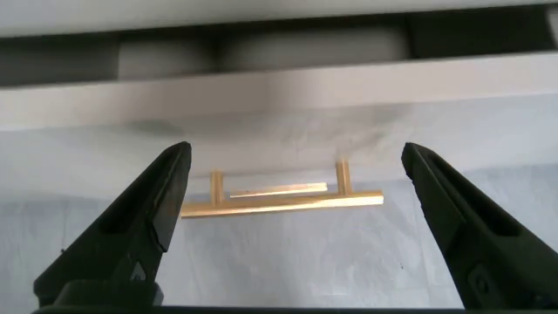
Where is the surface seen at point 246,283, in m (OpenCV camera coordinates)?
(-0.068, 0.278, 0.624)

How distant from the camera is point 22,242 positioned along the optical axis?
68.1 cm

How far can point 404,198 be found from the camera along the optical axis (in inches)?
25.54

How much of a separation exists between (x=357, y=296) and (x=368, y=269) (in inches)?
2.53

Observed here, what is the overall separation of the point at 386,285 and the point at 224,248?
1.210ft

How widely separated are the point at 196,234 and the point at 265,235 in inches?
6.36

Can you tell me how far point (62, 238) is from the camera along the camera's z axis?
26.69 inches

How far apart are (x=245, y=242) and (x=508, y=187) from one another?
2.057 ft

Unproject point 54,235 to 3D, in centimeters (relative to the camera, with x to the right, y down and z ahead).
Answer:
(-53.9, 18.9, 68.1)

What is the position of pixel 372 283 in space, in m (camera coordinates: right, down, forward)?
(0.210, 0.276, 0.618)

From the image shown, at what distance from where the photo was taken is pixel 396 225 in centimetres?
63.9

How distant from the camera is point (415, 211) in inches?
24.99

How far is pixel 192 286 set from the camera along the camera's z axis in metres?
0.63

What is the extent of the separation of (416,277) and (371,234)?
132 mm

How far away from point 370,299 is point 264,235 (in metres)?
0.27

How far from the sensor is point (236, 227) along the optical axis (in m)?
0.66

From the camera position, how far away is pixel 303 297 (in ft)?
2.02

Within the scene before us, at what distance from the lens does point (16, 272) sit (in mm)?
664
